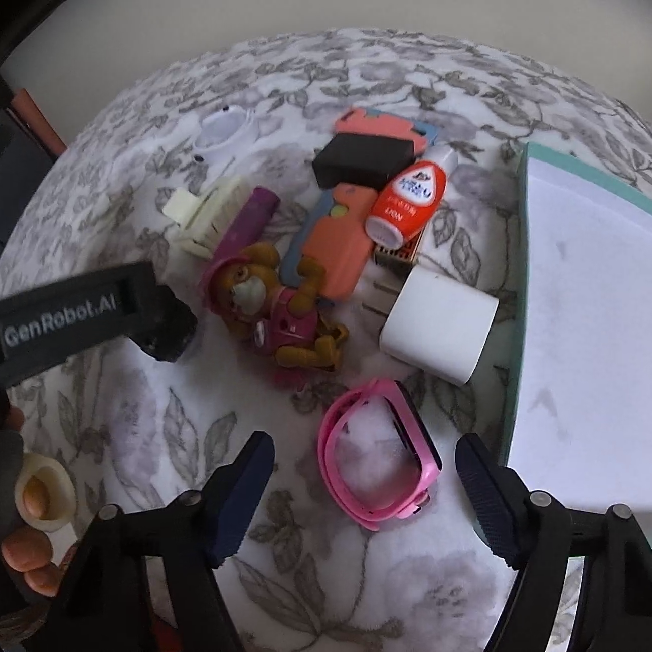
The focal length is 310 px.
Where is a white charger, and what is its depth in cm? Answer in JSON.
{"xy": [439, 329], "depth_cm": 12.6}
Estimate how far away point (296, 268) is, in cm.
14.5
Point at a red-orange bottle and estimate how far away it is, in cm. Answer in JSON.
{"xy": [406, 201], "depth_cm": 13.3}
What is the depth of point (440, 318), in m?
0.127
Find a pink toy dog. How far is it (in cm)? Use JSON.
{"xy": [277, 301], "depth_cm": 13.7}
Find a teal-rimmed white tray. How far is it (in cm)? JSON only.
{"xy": [627, 341], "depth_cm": 13.8}
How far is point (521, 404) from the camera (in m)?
0.138
